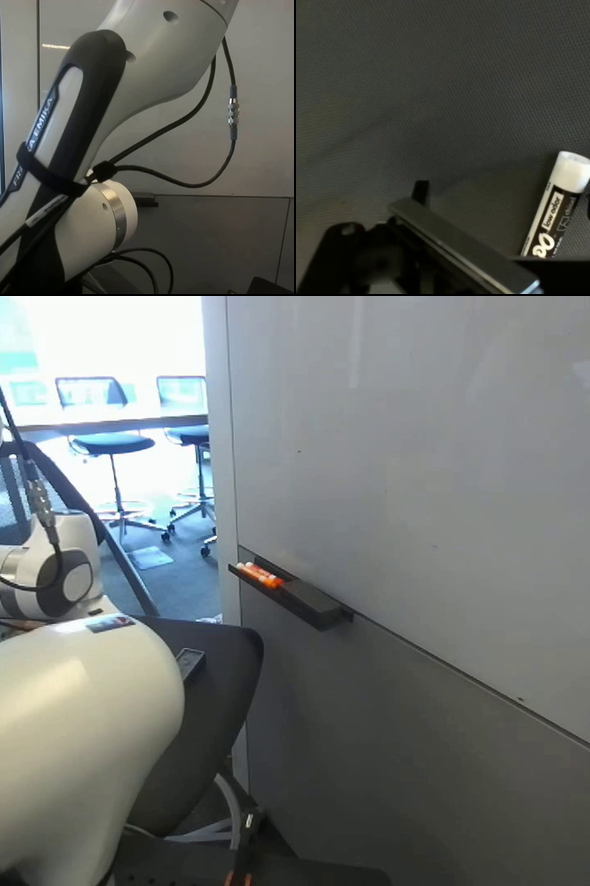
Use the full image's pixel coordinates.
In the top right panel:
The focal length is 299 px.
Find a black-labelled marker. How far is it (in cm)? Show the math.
Pixel: (558, 210)
Endpoints: (540, 201), (572, 213)
Apparent size = √((572 − 540)² + (213 − 201)²) = 34 px
Physical size ≈ 1.8 cm
Distance = focal length × physical size / apparent size = 299 × 1.8 / 34 = 15.8 cm
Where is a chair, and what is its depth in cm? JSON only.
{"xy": [436, 82], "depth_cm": 15.5}
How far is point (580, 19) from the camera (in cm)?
14.3
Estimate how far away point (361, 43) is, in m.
0.151
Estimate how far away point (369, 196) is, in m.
0.177
